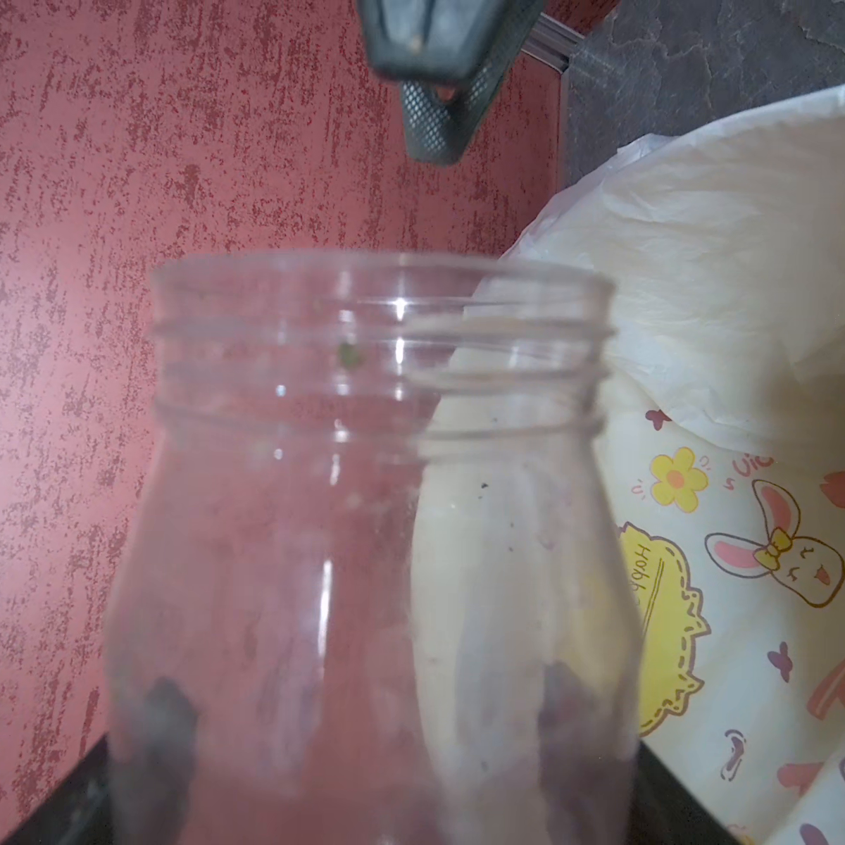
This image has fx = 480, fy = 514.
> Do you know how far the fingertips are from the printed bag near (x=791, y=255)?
Estimated at 0.214 meters.
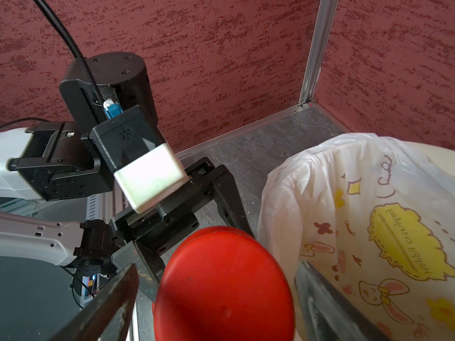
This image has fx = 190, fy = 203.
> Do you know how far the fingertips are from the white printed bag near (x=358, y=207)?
Estimated at 0.237 meters.
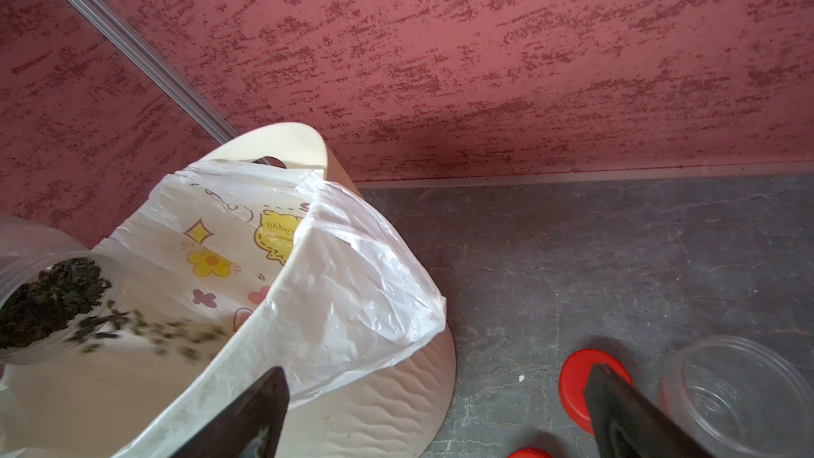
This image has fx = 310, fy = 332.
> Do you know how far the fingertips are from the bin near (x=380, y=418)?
Estimated at 0.191 meters.
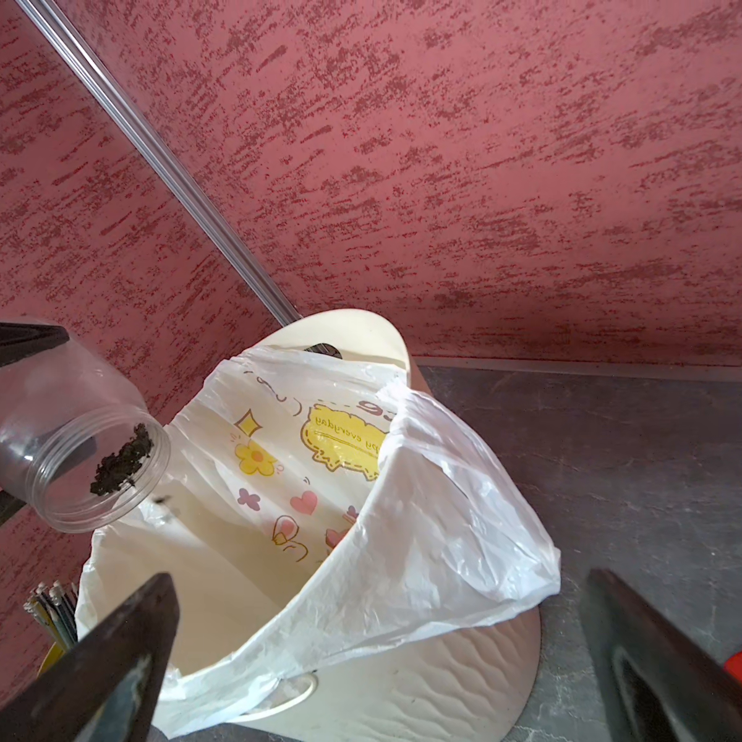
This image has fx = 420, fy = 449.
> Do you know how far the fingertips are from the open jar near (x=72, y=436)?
Estimated at 0.185 meters.
